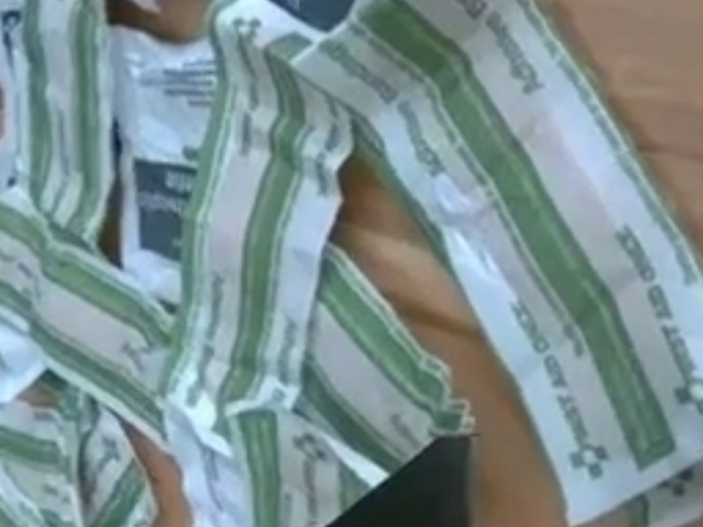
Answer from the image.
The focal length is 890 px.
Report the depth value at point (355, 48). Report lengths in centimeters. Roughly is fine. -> I'd say 14 centimeters.
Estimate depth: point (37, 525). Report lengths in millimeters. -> I'd estimate 255 millimeters.
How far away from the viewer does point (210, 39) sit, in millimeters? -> That's 173 millimeters.
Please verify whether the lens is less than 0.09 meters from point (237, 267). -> No
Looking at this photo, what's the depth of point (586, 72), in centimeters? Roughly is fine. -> Around 12 centimeters.
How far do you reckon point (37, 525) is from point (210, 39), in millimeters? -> My estimate is 151 millimeters.
